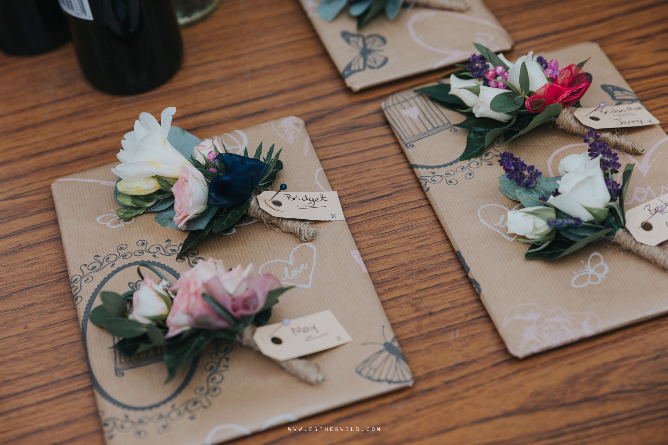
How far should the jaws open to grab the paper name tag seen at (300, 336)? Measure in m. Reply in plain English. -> Width-wise, the paper name tag seen at (300, 336) comes in at 0.017 metres.
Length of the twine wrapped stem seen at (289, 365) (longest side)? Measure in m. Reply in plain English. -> In the real world, the longest dimension of the twine wrapped stem seen at (289, 365) is about 0.042 metres.
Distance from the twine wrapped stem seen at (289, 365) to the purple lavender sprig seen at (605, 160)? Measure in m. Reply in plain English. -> The straight-line distance between the purple lavender sprig seen at (605, 160) and the twine wrapped stem seen at (289, 365) is 0.171 metres.
